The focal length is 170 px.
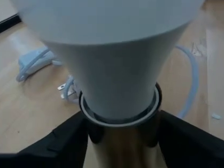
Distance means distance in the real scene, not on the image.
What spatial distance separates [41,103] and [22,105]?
0.025 metres

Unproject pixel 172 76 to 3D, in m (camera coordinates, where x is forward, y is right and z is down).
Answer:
(0.215, 0.074, -0.009)

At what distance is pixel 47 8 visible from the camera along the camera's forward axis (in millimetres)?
48

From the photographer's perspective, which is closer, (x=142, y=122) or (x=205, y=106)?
(x=142, y=122)

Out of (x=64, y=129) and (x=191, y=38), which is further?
(x=191, y=38)

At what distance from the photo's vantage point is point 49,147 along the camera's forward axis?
0.060 metres

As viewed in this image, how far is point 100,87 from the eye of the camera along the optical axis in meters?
0.063

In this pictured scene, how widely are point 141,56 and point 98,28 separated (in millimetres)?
15

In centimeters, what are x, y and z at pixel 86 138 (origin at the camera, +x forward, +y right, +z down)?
(9.6, -1.4, 3.0)

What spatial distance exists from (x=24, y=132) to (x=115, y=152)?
5.00 inches

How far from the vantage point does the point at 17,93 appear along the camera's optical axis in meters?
0.227

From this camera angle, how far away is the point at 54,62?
10.56 inches

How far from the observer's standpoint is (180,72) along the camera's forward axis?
0.720 ft

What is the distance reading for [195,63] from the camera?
8.72 inches

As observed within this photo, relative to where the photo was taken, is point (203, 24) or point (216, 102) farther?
point (203, 24)

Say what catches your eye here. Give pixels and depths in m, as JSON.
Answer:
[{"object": "bulb", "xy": [115, 53], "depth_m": 0.049}]

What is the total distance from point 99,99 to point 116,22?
3.3 centimetres

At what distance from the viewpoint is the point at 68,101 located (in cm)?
20.2
